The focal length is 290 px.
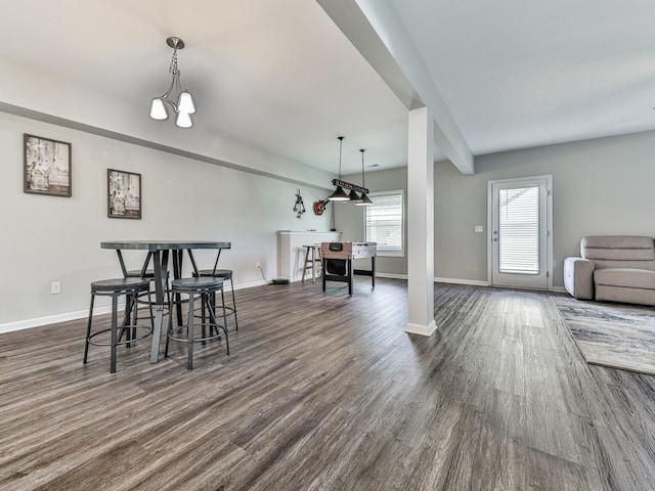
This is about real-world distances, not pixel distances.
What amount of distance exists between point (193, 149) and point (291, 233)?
2.45 metres

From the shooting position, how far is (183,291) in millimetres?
2246

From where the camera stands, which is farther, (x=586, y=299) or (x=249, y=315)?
(x=586, y=299)

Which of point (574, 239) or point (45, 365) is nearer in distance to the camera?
point (45, 365)

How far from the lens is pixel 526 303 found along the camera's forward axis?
14.1 ft

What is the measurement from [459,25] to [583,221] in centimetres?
452

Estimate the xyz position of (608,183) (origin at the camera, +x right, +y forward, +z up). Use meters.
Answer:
(4.65, 4.80, 1.03)

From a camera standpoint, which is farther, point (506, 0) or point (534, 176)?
point (534, 176)

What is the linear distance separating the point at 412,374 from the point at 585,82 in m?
3.64

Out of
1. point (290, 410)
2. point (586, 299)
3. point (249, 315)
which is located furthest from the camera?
point (586, 299)

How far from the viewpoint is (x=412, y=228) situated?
299cm

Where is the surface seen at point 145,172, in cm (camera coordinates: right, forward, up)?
(-251, 400, 101)

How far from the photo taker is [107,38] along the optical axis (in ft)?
7.95

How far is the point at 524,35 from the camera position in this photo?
7.93 ft

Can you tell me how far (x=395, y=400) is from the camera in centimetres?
173

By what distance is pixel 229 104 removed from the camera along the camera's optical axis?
3635mm

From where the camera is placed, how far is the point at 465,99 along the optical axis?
11.6 ft

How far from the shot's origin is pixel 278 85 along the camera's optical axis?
316 cm

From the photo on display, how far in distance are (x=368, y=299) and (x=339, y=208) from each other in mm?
3861

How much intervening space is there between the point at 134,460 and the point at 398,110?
13.6 ft

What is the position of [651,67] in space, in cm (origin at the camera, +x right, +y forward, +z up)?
(320, 287, 177)

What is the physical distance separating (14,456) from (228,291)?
12.6 feet

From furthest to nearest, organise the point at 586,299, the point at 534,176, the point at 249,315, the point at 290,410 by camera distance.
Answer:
the point at 534,176, the point at 586,299, the point at 249,315, the point at 290,410
